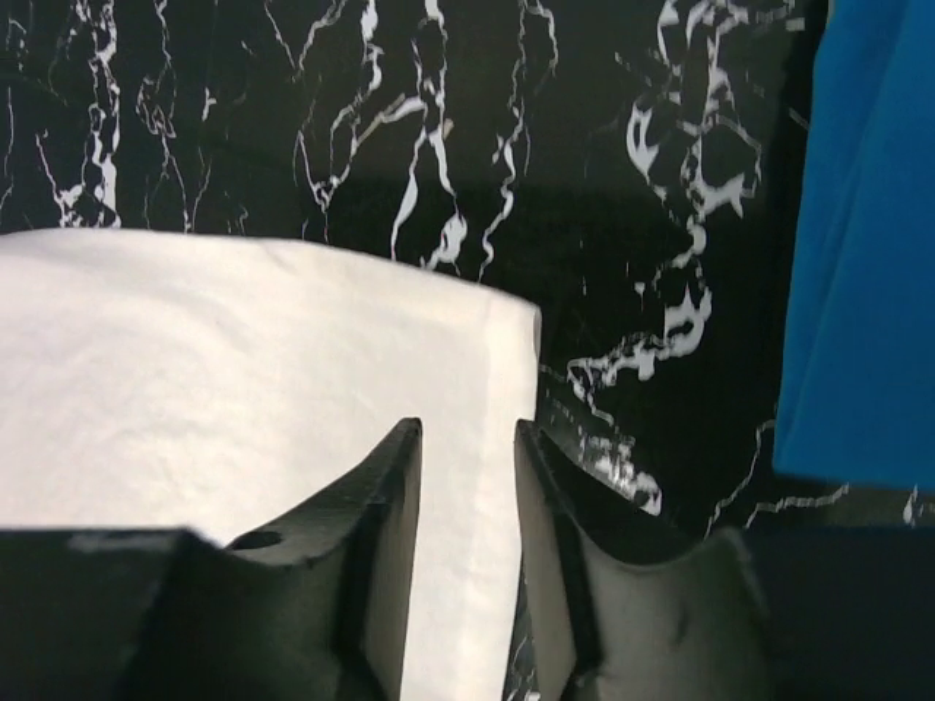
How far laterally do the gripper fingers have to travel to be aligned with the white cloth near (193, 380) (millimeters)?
left by 151 mm
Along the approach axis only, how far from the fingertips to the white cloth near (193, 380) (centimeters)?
about 11.1 cm
